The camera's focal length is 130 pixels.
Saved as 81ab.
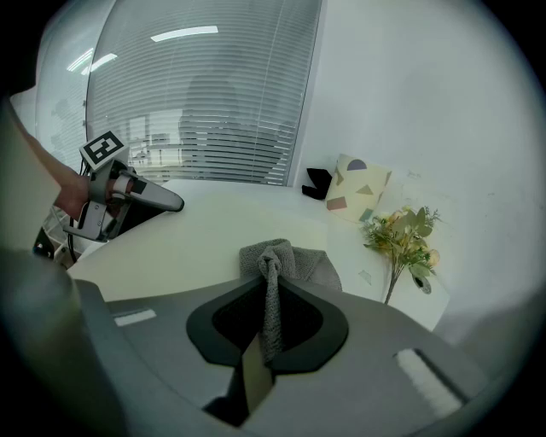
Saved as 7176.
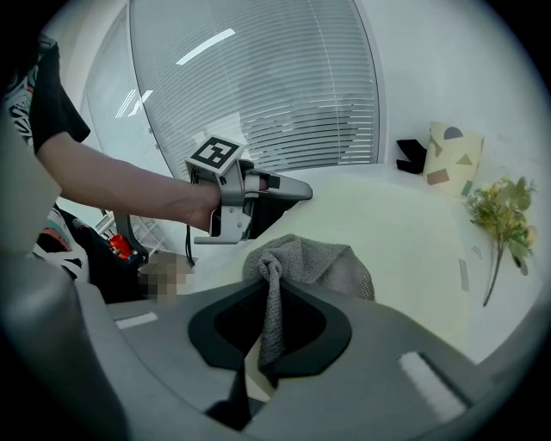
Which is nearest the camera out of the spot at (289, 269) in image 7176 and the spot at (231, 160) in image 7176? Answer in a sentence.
The spot at (289, 269) in image 7176 and the spot at (231, 160) in image 7176 differ in depth, and the closer of them is the spot at (289, 269) in image 7176.
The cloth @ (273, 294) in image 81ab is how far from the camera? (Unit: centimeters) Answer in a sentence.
Measured from the camera, the cloth @ (273, 294) in image 81ab is 9.2 centimetres away.
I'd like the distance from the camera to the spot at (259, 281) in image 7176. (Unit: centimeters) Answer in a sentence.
The spot at (259, 281) in image 7176 lies at roughly 9.6 centimetres from the camera.
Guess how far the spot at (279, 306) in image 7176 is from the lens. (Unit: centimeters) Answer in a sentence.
Seen from the camera, the spot at (279, 306) in image 7176 lies at a depth of 8.9 centimetres.
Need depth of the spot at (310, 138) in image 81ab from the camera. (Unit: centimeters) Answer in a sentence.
The camera depth at the spot at (310, 138) in image 81ab is 46.1 centimetres.
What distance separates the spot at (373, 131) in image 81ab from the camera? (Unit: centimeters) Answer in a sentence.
In camera coordinates, the spot at (373, 131) in image 81ab has a depth of 43.2 centimetres.
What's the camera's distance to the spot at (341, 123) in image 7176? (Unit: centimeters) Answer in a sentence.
From where the picture was taken, the spot at (341, 123) in image 7176 is about 40.5 centimetres away.
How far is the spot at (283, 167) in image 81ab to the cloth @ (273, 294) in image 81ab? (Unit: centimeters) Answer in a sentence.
The Euclidean distance from the spot at (283, 167) in image 81ab to the cloth @ (273, 294) in image 81ab measures 53.4 centimetres.
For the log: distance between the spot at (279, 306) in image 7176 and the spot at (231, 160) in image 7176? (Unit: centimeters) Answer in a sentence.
The Euclidean distance from the spot at (279, 306) in image 7176 to the spot at (231, 160) in image 7176 measures 17.3 centimetres.
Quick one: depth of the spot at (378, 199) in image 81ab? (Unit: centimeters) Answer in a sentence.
The z-distance from the camera to the spot at (378, 199) in image 81ab is 32.7 centimetres.
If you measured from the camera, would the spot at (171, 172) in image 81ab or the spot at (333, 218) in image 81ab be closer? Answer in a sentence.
In the comparison between the spot at (171, 172) in image 81ab and the spot at (333, 218) in image 81ab, the closer to the camera is the spot at (333, 218) in image 81ab.
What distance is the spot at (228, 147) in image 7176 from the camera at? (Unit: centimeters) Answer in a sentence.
The depth of the spot at (228, 147) in image 7176 is 17.3 centimetres.
